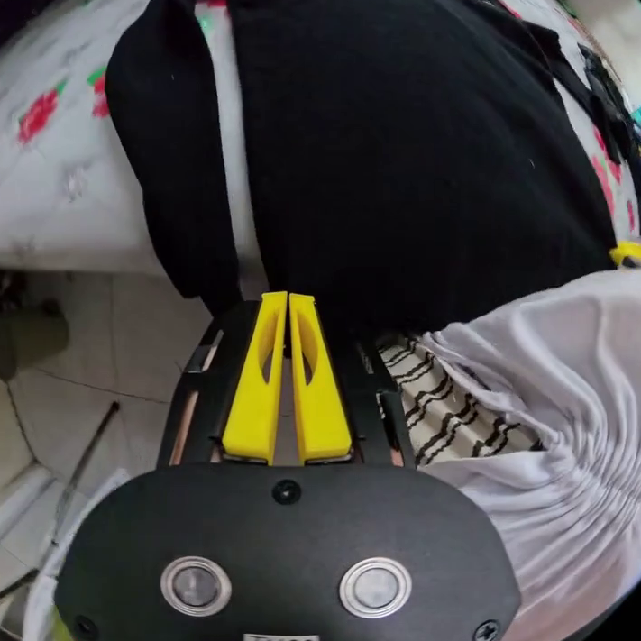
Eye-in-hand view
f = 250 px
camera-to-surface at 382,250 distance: 18.8 cm
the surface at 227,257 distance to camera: 17.0 cm
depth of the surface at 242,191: 15.7 cm
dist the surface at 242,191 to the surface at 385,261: 12.0 cm
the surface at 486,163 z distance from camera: 17.4 cm
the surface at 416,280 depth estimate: 20.5 cm
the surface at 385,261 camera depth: 19.3 cm
